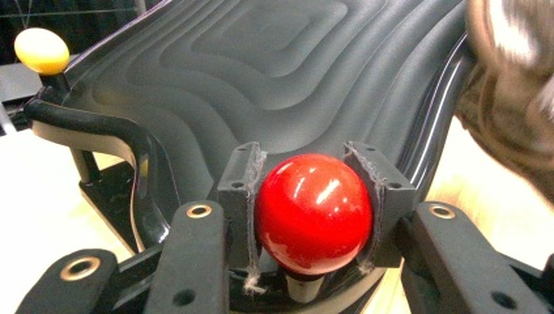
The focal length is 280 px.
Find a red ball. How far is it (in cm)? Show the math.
Location: (314, 215)
Edges: (313, 155), (313, 274)
Span in pixels = 274 - 155 = 119 px
Physical span ~ 3.4 cm
Depth = focal length * physical span / span in pixels = 280 * 3.4 / 119 = 8.0 cm
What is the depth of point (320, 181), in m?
0.080
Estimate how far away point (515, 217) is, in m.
0.280
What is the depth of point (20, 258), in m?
0.218
